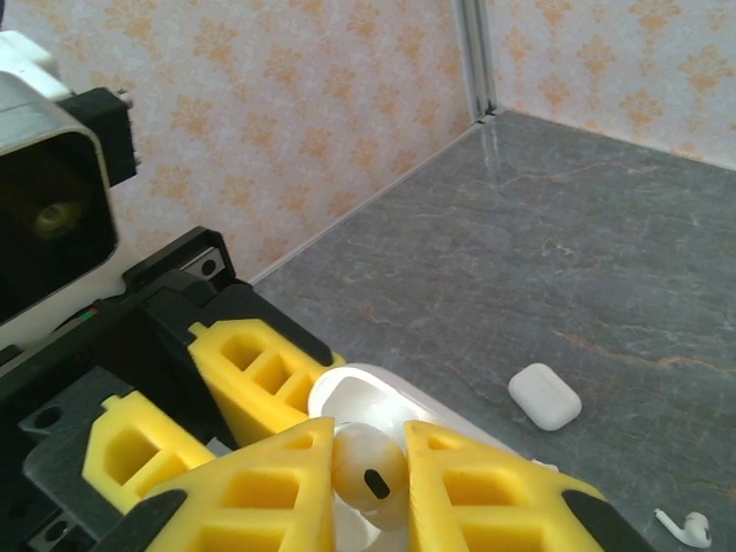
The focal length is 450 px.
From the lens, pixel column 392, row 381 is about 0.101 m away.
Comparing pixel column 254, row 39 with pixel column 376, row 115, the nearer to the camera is pixel column 254, row 39.
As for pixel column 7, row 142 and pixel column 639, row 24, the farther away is pixel column 639, row 24.
